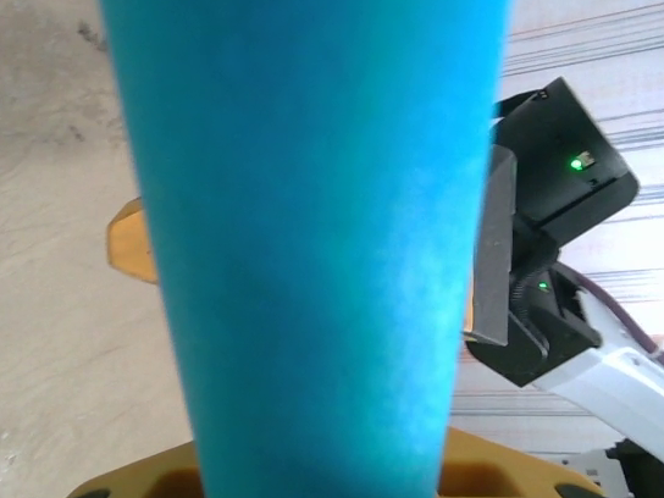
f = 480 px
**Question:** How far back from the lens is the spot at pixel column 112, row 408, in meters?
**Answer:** 0.304 meters.

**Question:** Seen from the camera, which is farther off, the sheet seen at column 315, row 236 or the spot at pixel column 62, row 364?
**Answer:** The spot at pixel column 62, row 364.

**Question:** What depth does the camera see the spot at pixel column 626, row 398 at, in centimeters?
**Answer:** 30.4 centimeters.

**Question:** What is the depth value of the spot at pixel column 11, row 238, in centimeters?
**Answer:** 24.6 centimeters.

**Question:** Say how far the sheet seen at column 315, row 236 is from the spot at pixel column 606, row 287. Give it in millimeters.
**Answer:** 721 millimeters.

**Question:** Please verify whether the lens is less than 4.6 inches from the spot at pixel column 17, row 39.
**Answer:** Nope.

